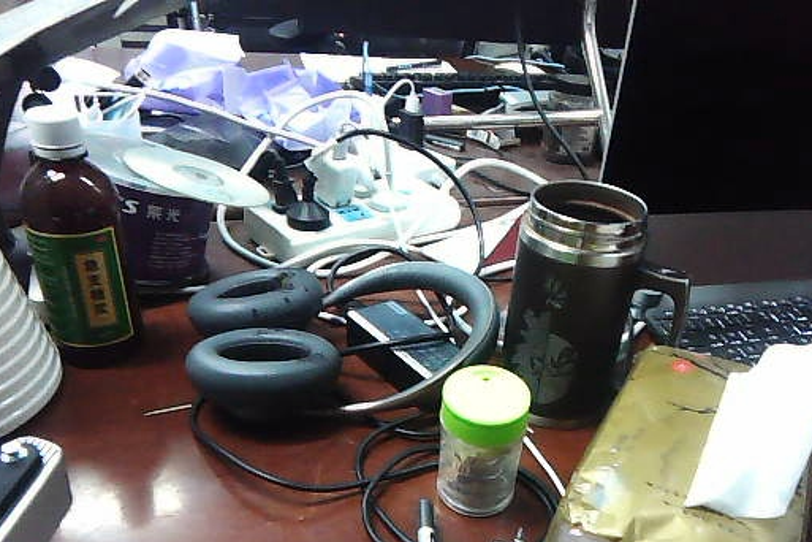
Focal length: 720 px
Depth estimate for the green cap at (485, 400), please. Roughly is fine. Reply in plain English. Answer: The distance between the lens and the green cap at (485, 400) is 0.40 m.
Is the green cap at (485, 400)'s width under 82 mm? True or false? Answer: True.
